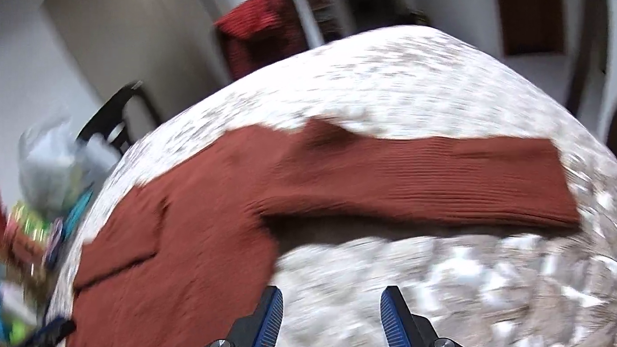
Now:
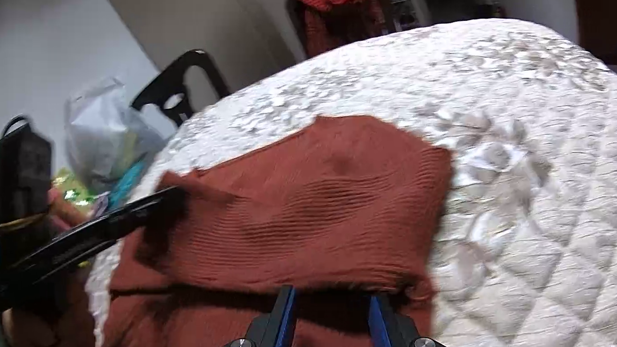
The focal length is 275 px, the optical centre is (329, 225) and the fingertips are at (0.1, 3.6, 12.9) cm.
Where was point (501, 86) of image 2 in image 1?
[366, 83]
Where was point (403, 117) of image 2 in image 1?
[284, 120]
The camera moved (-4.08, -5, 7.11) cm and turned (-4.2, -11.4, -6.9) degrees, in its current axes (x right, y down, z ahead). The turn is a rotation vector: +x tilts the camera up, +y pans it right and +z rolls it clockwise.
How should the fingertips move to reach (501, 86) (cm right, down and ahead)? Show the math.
Same point in image 1: (366, 83)
Lens distortion: too large to triangulate
Estimated depth ≈ 19.8 cm
Right of the camera ≈ 16.4 cm
Down from the camera ≈ -13.2 cm
Offset = (right, down, depth) - fingertips = (16.4, -13.2, 19.8) - (0.1, 3.6, 12.9) = (16.3, -16.8, 6.9) cm
Would the fingertips close on that exact spot? no
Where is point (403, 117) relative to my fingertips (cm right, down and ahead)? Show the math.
Same point in image 1: (284, 120)
Lens distortion: too large to triangulate
Estimated depth ≈ 22.5 cm
Right of the camera ≈ 6.6 cm
Down from the camera ≈ -9.6 cm
Offset = (right, down, depth) - fingertips = (6.6, -9.6, 22.5) - (0.1, 3.6, 12.9) = (6.5, -13.2, 9.6) cm
Would the fingertips close on that exact spot? no
